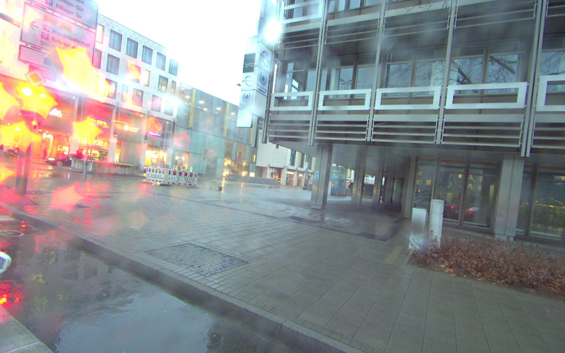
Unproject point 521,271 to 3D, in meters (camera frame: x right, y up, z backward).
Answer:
(4.79, -1.69, -5.87)

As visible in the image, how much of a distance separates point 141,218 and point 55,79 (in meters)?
42.5

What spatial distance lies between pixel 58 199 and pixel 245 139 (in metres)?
67.4

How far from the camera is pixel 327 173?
14173mm

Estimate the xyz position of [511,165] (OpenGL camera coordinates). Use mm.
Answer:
(8352, 669, -10638)

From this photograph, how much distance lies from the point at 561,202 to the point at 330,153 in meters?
24.4

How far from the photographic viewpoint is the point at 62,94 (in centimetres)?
3977

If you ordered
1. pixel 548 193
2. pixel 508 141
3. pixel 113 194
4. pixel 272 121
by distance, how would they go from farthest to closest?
pixel 548 193, pixel 272 121, pixel 113 194, pixel 508 141

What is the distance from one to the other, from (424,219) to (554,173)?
11.1 meters

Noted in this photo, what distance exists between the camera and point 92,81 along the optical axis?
10.5m

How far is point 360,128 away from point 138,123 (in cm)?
4876

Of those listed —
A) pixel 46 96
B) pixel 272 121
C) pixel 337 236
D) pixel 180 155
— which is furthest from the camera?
pixel 46 96

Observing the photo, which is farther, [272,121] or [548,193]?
[548,193]

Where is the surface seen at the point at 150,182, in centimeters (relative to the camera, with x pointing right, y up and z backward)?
(-914, 13, -1988)

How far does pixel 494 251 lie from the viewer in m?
5.55

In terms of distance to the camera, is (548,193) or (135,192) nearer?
(135,192)

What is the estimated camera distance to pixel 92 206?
8500 mm

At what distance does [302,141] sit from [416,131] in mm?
5114

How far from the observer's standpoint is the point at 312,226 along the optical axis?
918cm

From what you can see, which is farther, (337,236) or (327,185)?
(327,185)

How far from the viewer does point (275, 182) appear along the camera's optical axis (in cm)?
6807

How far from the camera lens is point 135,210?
8596mm

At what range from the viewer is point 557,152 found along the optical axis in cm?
974
